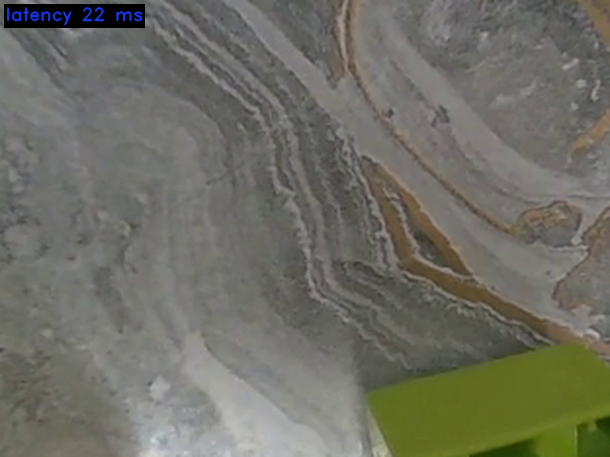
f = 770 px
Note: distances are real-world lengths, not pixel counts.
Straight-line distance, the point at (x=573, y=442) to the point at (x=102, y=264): 6.4 cm.
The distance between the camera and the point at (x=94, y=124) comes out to 9.3 cm.
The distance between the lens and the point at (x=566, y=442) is 9.6 cm.
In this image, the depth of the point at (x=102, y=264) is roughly 9.7 cm.
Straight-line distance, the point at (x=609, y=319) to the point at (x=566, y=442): 2.2 cm.
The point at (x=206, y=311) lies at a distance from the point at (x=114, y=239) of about 1.4 cm.
